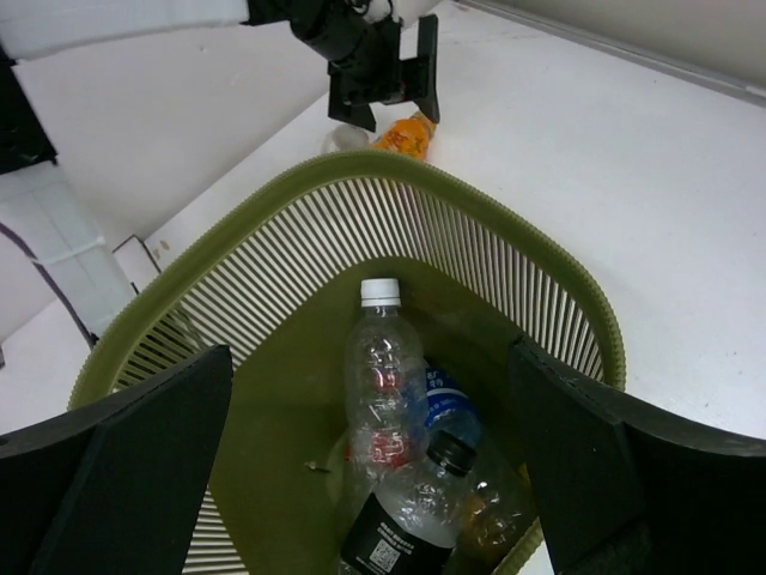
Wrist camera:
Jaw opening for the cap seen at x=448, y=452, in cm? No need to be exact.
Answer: Around 2 centimeters, I'd say.
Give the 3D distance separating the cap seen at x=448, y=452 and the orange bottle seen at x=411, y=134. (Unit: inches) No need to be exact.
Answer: About 18 inches apart.
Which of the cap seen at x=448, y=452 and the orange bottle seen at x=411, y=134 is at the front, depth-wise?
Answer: The cap, I think.
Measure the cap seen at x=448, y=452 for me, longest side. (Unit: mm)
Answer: Around 32 millimeters long.
